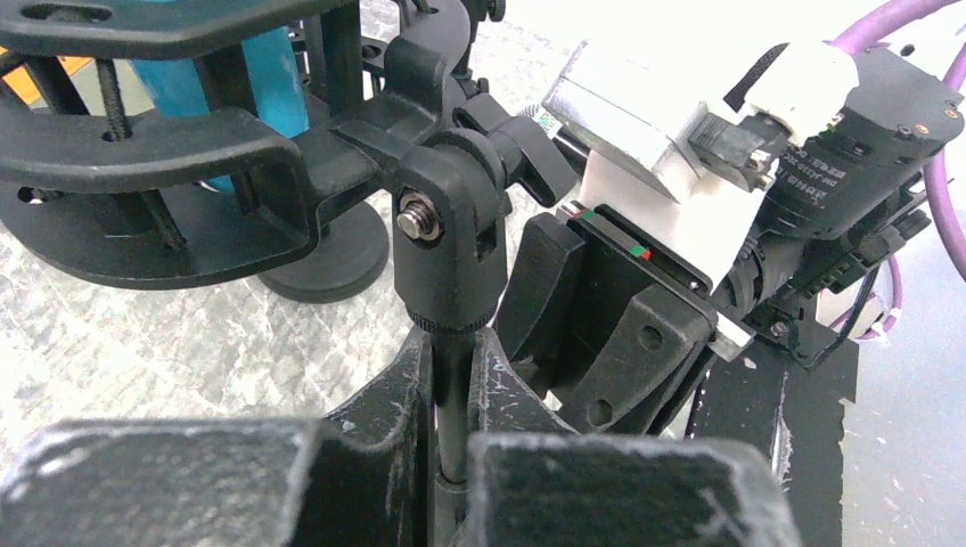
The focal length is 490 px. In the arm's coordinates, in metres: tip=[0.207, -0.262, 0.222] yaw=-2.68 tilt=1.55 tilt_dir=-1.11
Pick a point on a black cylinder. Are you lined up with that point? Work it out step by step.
Black cylinder: at (853, 164)
Going straight down, the gripper lands at: (461, 334)
Offset right in the picture: about 0.127 m
Offset up in the picture: about 0.055 m
Picture right, in the arm's axes = (cos(yaw), sin(yaw)) = (cos(-2.68), sin(-2.68)) = (-0.895, -0.445)
Picture up, in the arm's axes = (-sin(yaw), cos(yaw)) = (0.445, -0.895)
Move = offset right * picture right + offset up * picture up = 0.127 * (-0.895, -0.445) + 0.055 * (0.445, -0.895) = (-0.089, -0.106) m
Target = tip + move = (0.207, -0.262) + (-0.089, -0.106) = (0.118, -0.368) m
Length of the move = sqrt((-0.089)^2 + (-0.106)^2) = 0.138 m
Lined up (within 0.02 m)? 0.138 >= 0.02, so no
